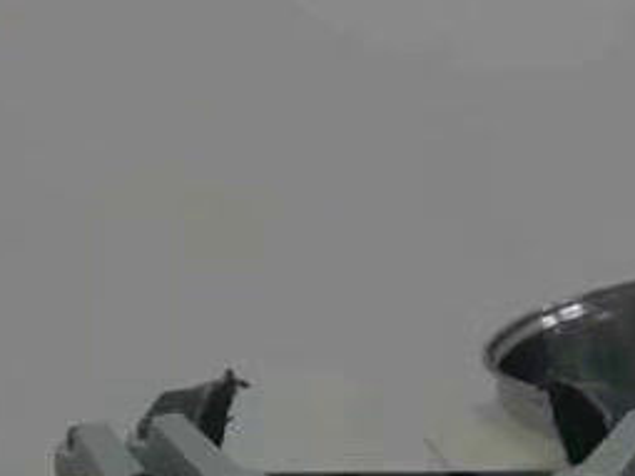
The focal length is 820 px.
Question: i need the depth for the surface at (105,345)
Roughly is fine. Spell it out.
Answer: twenty-seven inches

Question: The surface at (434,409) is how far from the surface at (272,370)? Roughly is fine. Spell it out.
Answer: six inches

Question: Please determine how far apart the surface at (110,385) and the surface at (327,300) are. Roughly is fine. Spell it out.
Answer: eight inches

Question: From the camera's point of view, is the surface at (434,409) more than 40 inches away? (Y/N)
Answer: N

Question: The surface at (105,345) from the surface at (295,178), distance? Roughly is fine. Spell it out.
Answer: eight inches

